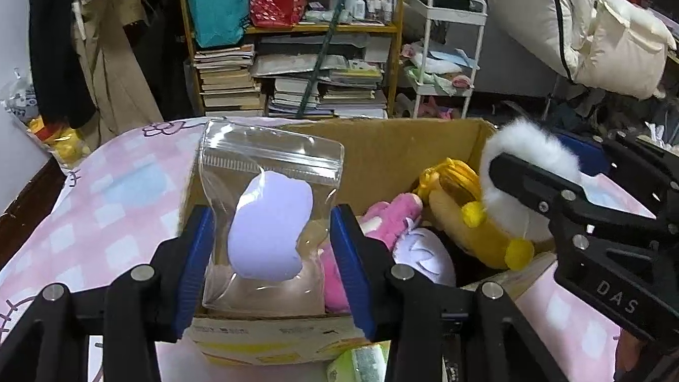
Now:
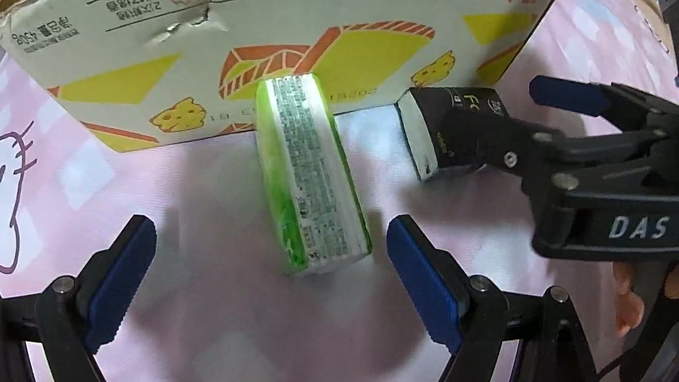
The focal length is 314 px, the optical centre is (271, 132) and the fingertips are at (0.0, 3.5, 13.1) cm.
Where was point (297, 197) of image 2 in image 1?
out of view
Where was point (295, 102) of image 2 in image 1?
[369, 364]
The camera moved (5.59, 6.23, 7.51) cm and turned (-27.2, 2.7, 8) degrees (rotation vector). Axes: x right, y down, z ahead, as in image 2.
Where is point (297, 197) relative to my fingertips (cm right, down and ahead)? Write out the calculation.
Same point in image 1: out of view, so can't triangulate
Depth ≈ 10.2 cm
Right of the camera = (x − centre x) × depth ÷ focal length = (297 − 271) × 10.2 ÷ 314 = 0.8 cm
Down from the camera = (y − centre y) × depth ÷ focal length = (197 − 132) × 10.2 ÷ 314 = 2.1 cm
Offset = (right, down, depth) − fingertips = (0.8, 2.1, 10.2) − (0.0, 3.5, 13.1) = (0.8, -1.4, -2.9) cm
Is that point where the fingertips would close? no
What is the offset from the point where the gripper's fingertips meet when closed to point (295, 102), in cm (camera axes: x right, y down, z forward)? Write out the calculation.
Same point in image 1: (369, 364)
Lens distortion: too large to triangulate
Depth ≈ 11.9 cm
Right of the camera = (x − centre x) × depth ÷ focal length = (295 − 271) × 11.9 ÷ 314 = 0.9 cm
Down from the camera = (y − centre y) × depth ÷ focal length = (102 − 132) × 11.9 ÷ 314 = -1.1 cm
Offset = (right, down, depth) − fingertips = (0.9, -1.1, 11.9) − (0.0, 3.5, 13.1) = (0.9, -4.6, -1.2) cm
Is that point where the fingertips would close? no
